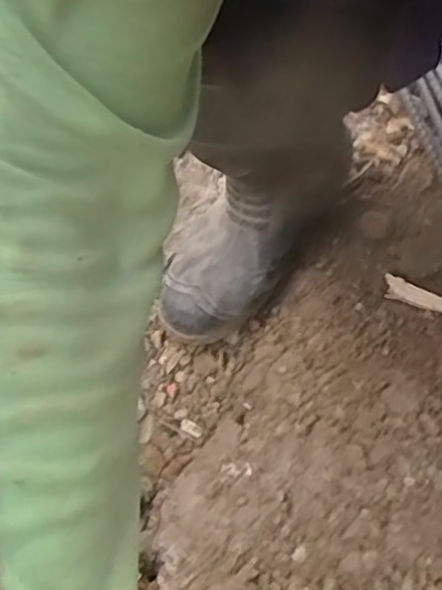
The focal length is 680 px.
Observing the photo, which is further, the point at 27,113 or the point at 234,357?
the point at 234,357

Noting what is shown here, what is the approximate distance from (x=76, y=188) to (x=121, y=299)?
4.4 cm

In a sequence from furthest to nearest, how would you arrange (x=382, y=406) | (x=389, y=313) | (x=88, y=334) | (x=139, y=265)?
(x=389, y=313), (x=382, y=406), (x=139, y=265), (x=88, y=334)

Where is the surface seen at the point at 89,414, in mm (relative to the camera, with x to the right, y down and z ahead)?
(-46, 42, 238)

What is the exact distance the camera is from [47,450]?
0.230 metres

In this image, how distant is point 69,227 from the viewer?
0.234 m

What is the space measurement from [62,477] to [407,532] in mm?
328

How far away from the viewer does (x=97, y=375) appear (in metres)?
0.239

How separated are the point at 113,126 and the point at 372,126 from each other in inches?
23.25

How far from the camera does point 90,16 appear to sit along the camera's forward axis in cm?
20.2

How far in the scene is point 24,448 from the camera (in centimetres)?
22.7

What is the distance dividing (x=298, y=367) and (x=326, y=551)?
6.27 inches

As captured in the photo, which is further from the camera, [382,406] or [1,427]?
[382,406]

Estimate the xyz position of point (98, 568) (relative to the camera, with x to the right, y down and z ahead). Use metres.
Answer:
(-0.044, 0.096, 0.243)

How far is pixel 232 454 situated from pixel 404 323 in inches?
7.50

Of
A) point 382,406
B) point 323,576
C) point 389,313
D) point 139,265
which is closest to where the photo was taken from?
point 139,265

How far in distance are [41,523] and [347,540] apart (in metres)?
0.324

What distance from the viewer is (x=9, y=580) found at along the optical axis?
0.224 metres

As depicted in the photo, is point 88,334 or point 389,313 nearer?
point 88,334

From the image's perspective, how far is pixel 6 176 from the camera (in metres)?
0.222

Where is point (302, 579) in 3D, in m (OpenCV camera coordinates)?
(0.057, 0.202, 0.497)

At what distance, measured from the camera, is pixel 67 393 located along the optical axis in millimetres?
233

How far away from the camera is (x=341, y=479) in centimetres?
53.1
